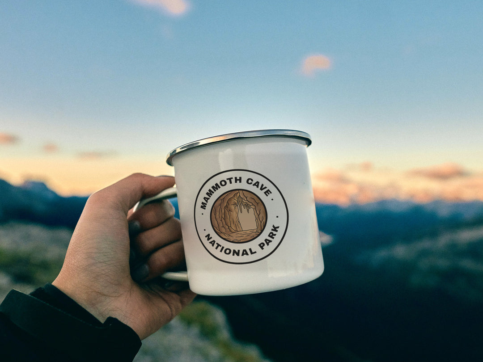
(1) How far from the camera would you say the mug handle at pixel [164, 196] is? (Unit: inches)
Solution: Approximately 9.3 in.
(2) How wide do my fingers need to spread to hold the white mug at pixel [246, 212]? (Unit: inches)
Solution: Approximately 3.2 in.
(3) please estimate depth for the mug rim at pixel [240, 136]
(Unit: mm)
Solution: Approximately 177 mm.
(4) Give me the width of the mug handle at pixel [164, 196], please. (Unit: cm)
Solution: Approximately 3.0 cm.
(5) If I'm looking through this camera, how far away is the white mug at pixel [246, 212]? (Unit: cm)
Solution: Approximately 17.8 cm.
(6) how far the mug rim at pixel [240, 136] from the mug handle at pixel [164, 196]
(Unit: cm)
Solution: Approximately 8.4 cm.
